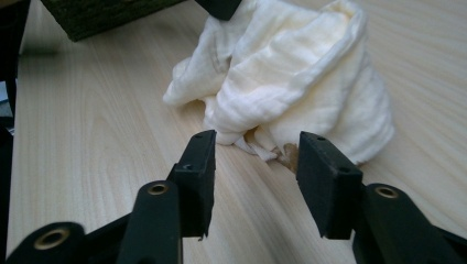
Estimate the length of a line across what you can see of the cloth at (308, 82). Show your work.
True size ≈ 14.6 cm
Edges: (171, 82), (382, 82)
Size in the image = 382 − 171 = 211 px
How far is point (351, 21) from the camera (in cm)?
13.5
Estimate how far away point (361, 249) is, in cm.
6.4
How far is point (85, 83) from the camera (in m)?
0.238
